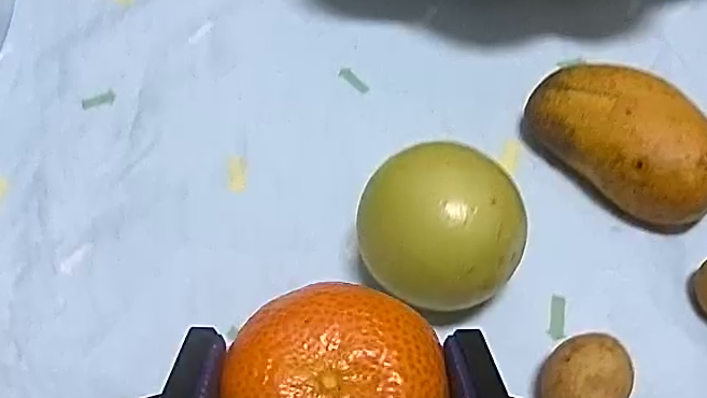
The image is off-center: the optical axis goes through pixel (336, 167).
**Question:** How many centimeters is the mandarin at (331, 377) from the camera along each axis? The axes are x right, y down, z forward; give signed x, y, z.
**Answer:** 0.0, 3.2, 10.3

